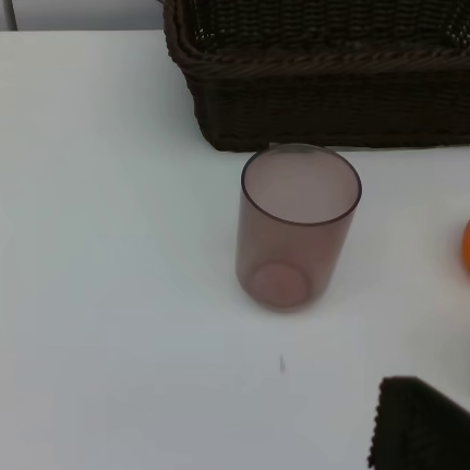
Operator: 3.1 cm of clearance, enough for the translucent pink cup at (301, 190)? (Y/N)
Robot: N.
